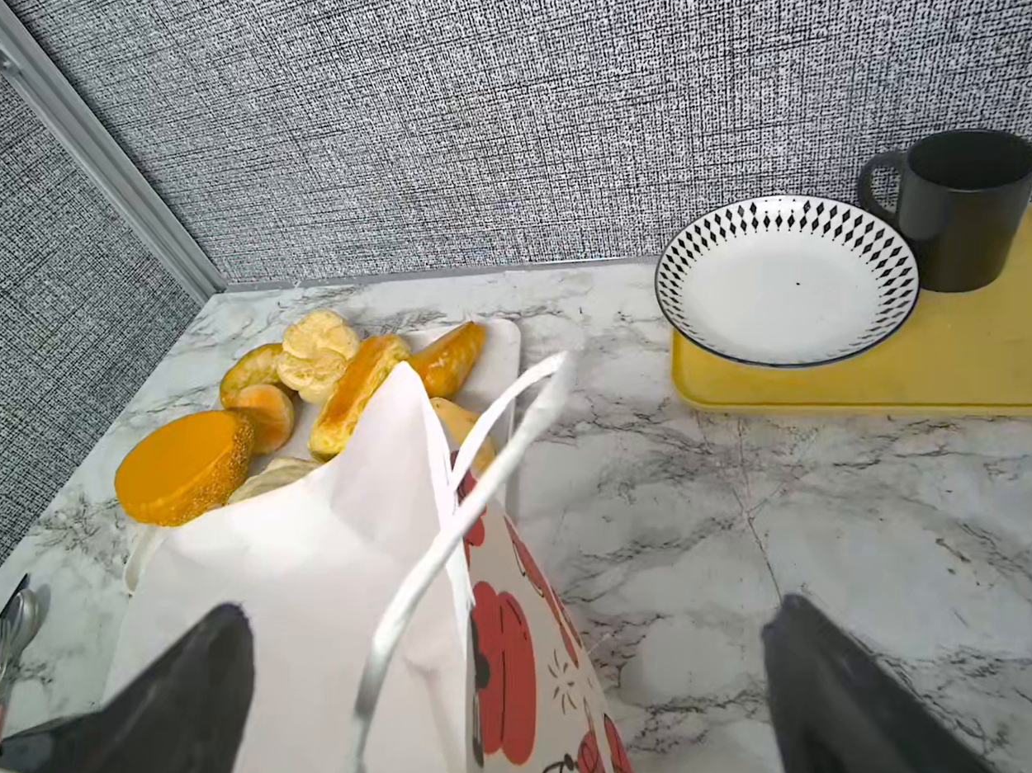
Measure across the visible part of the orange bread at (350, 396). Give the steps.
Actual size ≈ 13.9 cm
Opposite edges: (312, 451), (395, 335)
Apparent size = √((395 - 312)² + (451 - 335)²) = 143 px
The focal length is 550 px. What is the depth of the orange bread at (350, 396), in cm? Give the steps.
Distance = focal length · actual size / apparent size = 550 · 13.9 / 143 = 53.5 cm
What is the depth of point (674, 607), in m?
0.383
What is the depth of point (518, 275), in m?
0.674
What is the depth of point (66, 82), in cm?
67.9
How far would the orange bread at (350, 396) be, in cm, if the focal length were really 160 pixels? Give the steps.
Distance = focal length · actual size / apparent size = 160 · 13.9 / 143 = 15.6 cm
